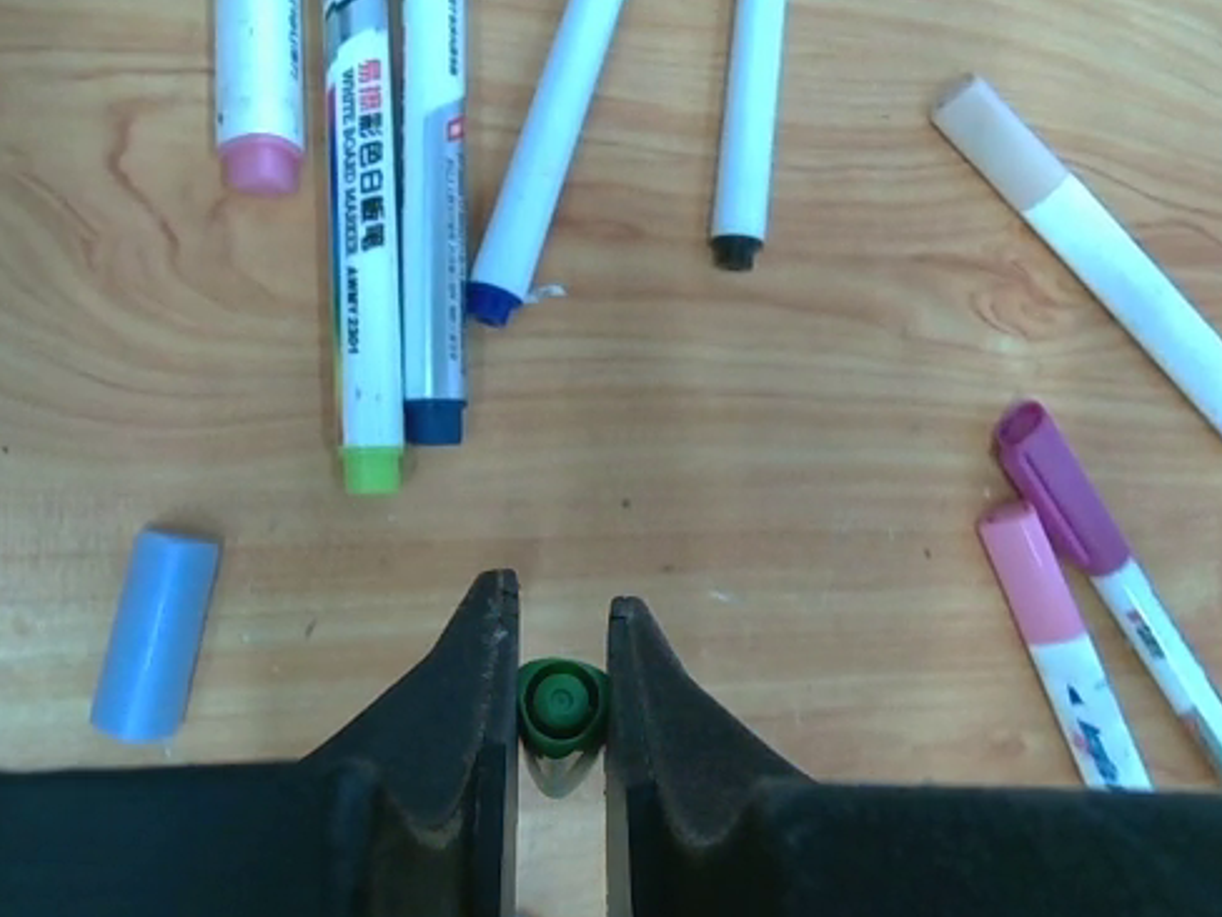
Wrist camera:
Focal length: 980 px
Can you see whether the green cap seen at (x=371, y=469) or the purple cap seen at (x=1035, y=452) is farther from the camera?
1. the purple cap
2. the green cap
1.
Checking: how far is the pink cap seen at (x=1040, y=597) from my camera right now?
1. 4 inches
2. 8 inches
2.
